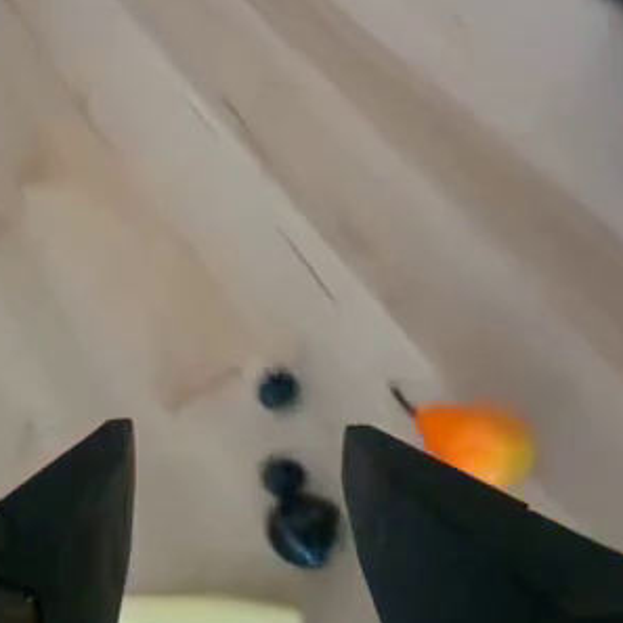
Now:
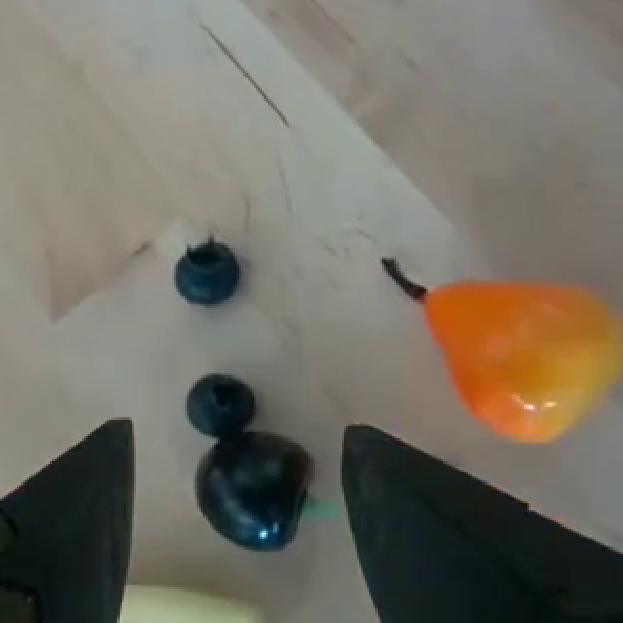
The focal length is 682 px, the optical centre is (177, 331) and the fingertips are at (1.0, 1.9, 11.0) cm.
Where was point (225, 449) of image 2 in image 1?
[285, 503]
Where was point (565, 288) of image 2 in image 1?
[499, 411]
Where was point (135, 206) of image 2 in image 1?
[229, 343]
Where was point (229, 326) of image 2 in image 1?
[289, 424]
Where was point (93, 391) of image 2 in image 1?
[193, 462]
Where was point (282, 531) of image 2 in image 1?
[321, 557]
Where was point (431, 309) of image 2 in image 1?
[420, 420]
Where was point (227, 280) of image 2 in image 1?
[289, 394]
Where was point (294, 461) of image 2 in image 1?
[330, 512]
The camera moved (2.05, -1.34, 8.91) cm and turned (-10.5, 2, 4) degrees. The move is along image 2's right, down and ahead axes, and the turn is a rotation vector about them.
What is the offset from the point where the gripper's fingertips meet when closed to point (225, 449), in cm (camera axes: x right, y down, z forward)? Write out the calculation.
Same point in image 1: (285, 503)
Lens distortion: small
With the camera's turn undone = (285, 503) rotated by (10.5, -2, -4) degrees = (265, 367)
Disparity in y = 367 − 449 = -82 px
Pixels from centre = 367 − 331 = 36 px
Depth = (focal length × move down − pixels from centre × move ahead) / disparity = (682 × (-1.34) − 36 × 8.91) / (-82) = (-913.88 − 320.76) / (-82) = -1234.64 / (-82) = 15.1 cm
Right of the camera = (x − centre x) × depth / focal length = (225 − 177) × 15.1 / 682 = 1.1 cm
Down from the camera = (y − centre y) × depth / focal length = (449 − 331) × 15.1 / 682 = 2.6 cm
Offset = (right, down, depth) − fingertips = (1.1, 2.6, 15.1) − (1.0, 1.9, 11.0) = (0.1, 0.7, 4.1) cm
Is that point where the fingertips would close? no
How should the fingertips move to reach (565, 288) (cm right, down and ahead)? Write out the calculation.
Same point in image 1: (499, 411)
Lens distortion: small
With the camera's turn undone = (499, 411) rotated by (10.5, -2, -4) degrees = (470, 264)
Disparity in x = 470 − 565 = -95 px
Pixels from centre = 470 − 177 = 293 px
Depth = (focal length × move right − pixels from centre × move ahead) / disparity = (682 × 2.05 − 293 × 8.91) / (-95) = (1398.1 − 2610.63) / (-95) = -1212.53 / (-95) = 12.8 cm
Right of the camera = (x − centre x) × depth / focal length = (565 − 177) × 12.8 / 682 = 7.3 cm
Down from the camera = (y − centre y) × depth / focal length = (288 − 331) × 12.8 / 682 = -0.8 cm
Offset = (right, down, depth) − fingertips = (7.3, -0.8, 12.8) − (1.0, 1.9, 11.0) = (6.3, -2.7, 1.8) cm
Is that point where the fingertips would close? no
